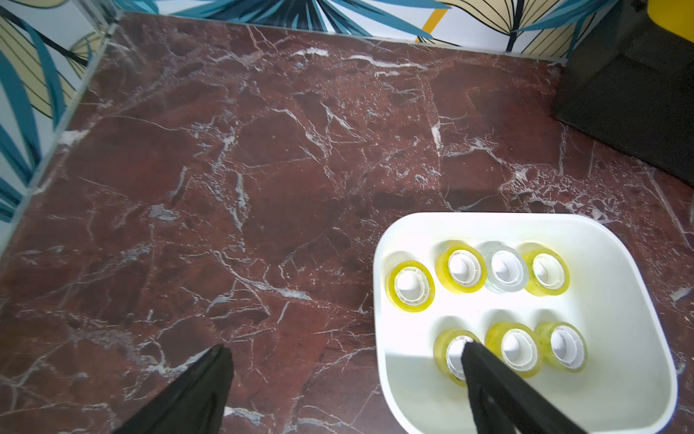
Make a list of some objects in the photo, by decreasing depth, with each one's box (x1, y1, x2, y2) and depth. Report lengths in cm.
- clear tape roll: [480, 241, 529, 294]; 26.7 cm
- yellow plastic object: [522, 247, 570, 297]; 26.1 cm
- yellow tape roll: [436, 242, 487, 294]; 26.1 cm
- yellow plastic object: [435, 242, 487, 294]; 25.5 cm
- yellow tape roll: [386, 260, 435, 313]; 25.4 cm
- yellow tape roll: [535, 322, 588, 373]; 25.4 cm
- yellow tape roll: [485, 322, 543, 378]; 24.9 cm
- yellow plastic object: [485, 322, 543, 378]; 24.4 cm
- yellow plastic object: [386, 260, 435, 313]; 24.3 cm
- yellow tape roll: [433, 329, 480, 386]; 24.2 cm
- white plastic bin: [373, 213, 677, 434]; 21.5 cm

